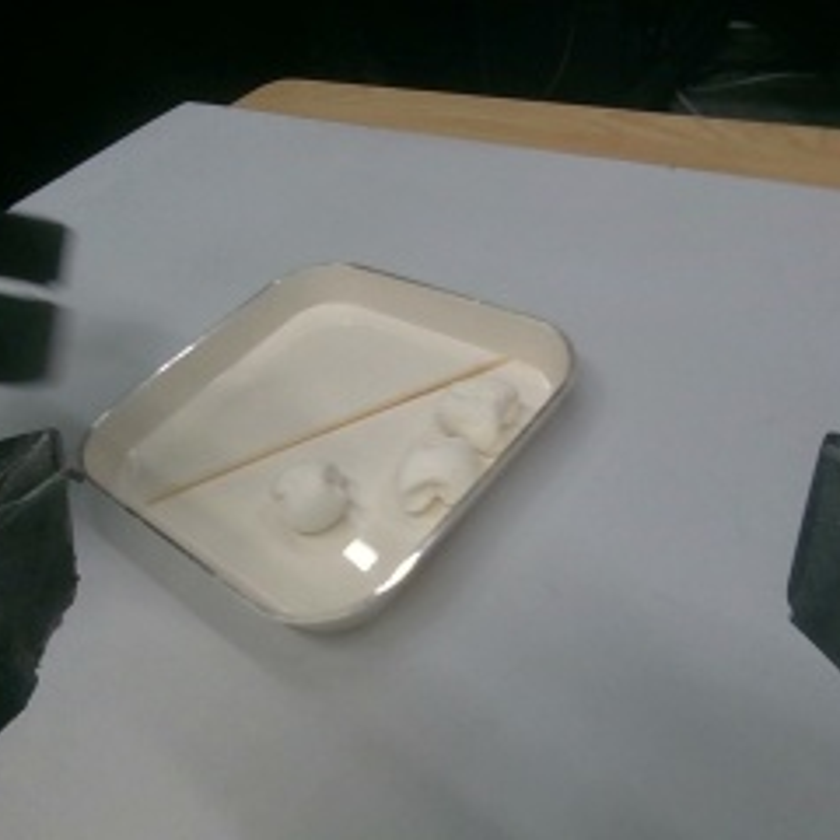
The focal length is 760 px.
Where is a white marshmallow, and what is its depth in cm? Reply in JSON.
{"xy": [309, 491], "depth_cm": 25.1}
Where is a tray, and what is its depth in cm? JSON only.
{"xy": [313, 390], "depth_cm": 31.3}
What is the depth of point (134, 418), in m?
0.31
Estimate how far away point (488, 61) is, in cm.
140.2
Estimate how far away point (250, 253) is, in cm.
41.3
